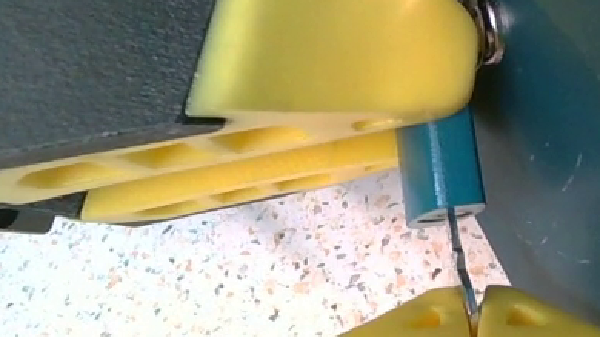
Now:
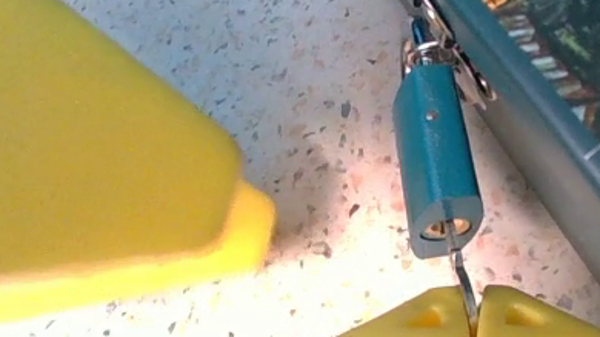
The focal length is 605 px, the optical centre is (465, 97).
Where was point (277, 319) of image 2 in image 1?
out of view
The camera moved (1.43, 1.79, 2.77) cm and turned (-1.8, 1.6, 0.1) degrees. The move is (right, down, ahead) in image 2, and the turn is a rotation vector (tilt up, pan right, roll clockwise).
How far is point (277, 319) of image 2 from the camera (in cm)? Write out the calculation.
Match in image 1: out of view, so can't triangulate
Estimated depth ≈ 14.1 cm
